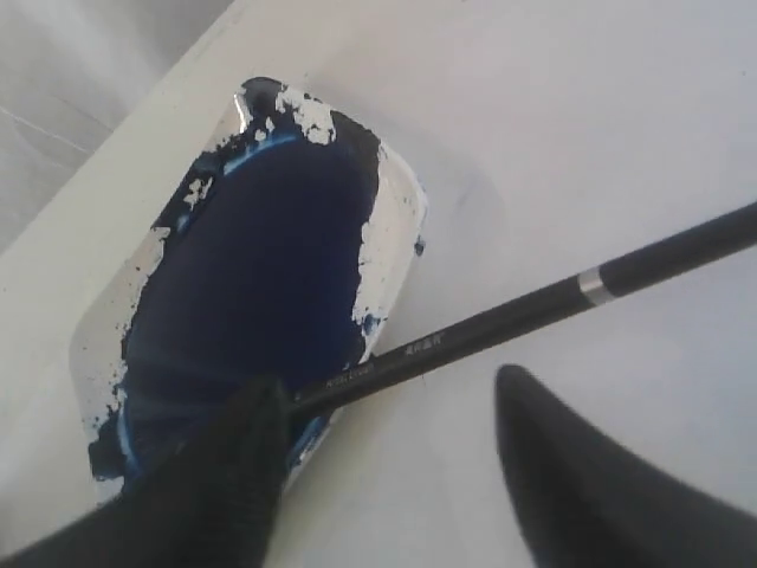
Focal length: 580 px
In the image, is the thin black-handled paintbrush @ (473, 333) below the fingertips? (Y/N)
N.
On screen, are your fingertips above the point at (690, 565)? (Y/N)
Y.
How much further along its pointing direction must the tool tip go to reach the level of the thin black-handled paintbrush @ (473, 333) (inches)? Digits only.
2.1
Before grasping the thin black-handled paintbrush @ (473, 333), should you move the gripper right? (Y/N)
Y.
